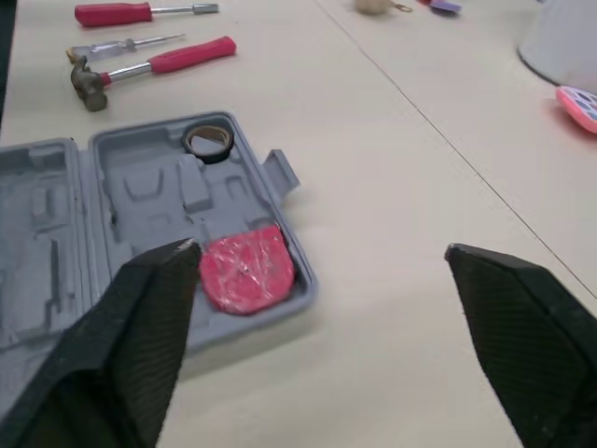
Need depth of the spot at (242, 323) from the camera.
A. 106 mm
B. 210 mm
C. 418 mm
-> B
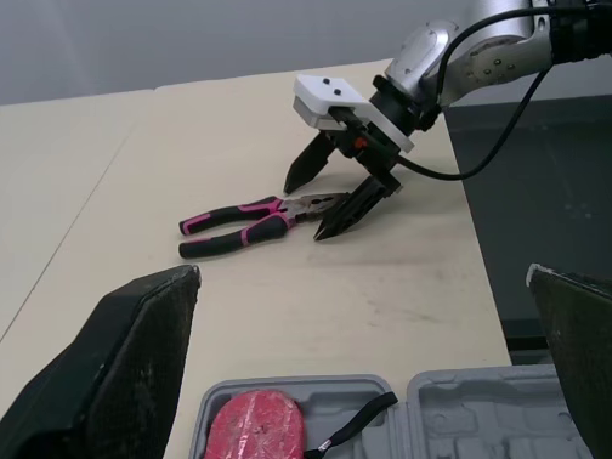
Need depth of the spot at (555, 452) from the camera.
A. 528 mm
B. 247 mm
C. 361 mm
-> B
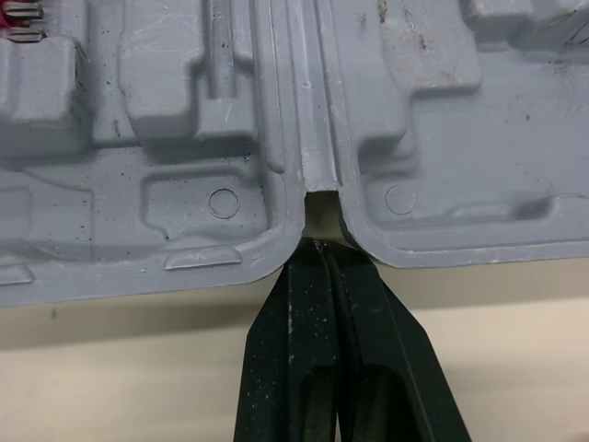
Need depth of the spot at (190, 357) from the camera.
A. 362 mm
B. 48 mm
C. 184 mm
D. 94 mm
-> D
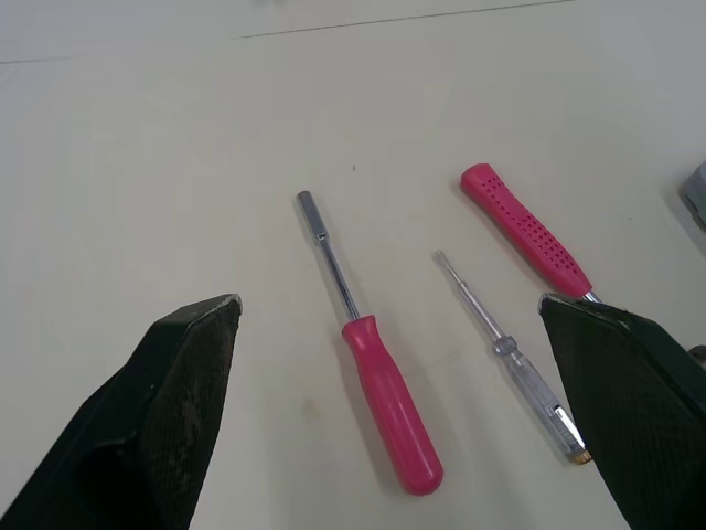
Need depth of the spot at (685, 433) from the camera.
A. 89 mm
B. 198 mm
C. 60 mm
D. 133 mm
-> C
